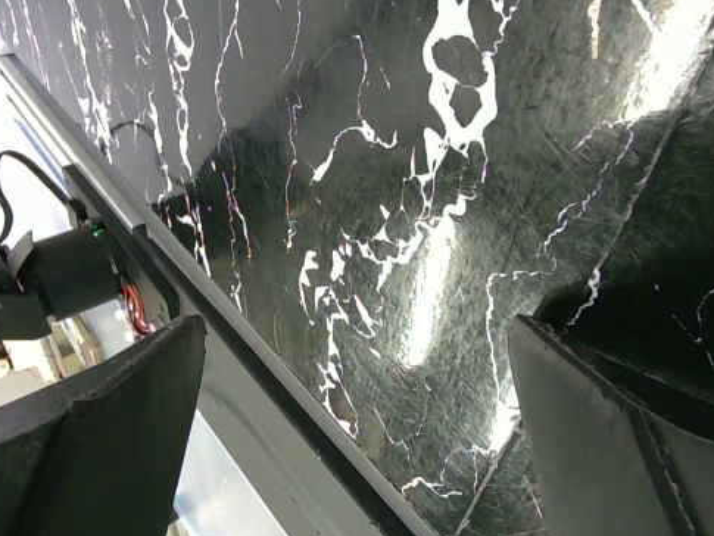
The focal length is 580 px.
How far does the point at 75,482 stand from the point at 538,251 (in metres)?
0.108

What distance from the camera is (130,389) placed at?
101 millimetres

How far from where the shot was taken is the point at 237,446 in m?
0.402

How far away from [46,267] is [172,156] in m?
0.173

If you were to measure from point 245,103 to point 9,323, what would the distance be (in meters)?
0.285

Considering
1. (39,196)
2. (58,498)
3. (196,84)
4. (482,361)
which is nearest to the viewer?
(58,498)

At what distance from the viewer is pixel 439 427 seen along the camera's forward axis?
20.5 centimetres

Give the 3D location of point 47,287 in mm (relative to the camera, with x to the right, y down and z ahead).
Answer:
(-222, 14, 414)

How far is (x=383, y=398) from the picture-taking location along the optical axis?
0.227 metres

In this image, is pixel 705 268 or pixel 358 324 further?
pixel 358 324

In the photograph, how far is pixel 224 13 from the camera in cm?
21.3

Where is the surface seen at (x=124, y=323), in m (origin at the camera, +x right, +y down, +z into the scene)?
(-0.225, 0.053, 0.559)

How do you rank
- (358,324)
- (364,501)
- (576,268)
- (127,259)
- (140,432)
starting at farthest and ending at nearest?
(127,259) > (364,501) > (358,324) > (576,268) > (140,432)

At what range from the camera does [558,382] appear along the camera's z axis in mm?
112

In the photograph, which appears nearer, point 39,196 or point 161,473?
point 161,473

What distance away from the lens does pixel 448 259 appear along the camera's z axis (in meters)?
0.168

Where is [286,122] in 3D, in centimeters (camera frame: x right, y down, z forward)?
(-2.6, -5.3, 20.8)

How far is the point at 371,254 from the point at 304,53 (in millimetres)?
69

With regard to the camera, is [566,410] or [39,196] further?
[39,196]

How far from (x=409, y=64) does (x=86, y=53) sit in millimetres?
290

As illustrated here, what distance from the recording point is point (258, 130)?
8.89 inches

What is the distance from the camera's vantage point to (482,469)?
0.194m

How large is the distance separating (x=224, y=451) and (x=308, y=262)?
267 millimetres
